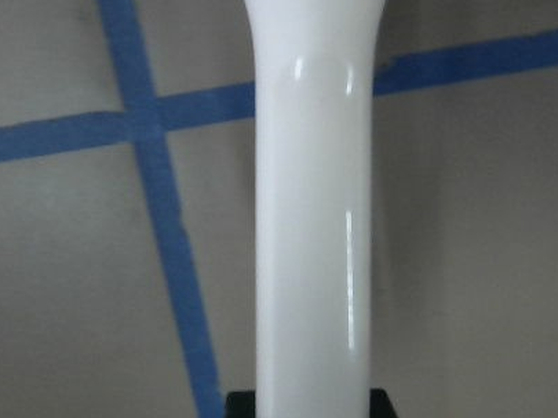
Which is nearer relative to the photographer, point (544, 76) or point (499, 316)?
point (544, 76)

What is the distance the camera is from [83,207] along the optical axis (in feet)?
0.618

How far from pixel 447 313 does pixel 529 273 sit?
2.9 centimetres

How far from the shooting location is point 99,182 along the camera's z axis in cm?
18.6

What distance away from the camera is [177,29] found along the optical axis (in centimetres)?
17.2

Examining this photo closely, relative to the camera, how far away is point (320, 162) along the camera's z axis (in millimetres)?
124

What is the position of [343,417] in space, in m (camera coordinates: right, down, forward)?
(0.013, 0.043, 0.132)

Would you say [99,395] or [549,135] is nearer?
[549,135]

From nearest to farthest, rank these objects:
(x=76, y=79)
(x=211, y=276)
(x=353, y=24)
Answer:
(x=353, y=24) < (x=76, y=79) < (x=211, y=276)

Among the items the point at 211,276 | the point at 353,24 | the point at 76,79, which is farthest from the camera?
the point at 211,276

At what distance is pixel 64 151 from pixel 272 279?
8.6 cm

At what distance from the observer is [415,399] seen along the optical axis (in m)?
0.220

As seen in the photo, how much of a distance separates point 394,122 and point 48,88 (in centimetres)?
9.8

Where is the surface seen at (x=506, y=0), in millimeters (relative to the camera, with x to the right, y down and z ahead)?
(62, -57, 175)

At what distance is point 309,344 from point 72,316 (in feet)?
0.333

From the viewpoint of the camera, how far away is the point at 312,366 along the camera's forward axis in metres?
0.130

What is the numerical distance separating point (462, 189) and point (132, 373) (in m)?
0.120

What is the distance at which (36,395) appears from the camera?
211 mm

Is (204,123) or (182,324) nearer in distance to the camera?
(204,123)

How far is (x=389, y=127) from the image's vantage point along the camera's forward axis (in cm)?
18.5

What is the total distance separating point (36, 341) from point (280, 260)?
0.372ft

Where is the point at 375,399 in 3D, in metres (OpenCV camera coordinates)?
(0.023, 0.044, 0.151)

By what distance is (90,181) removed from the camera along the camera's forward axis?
0.185 meters
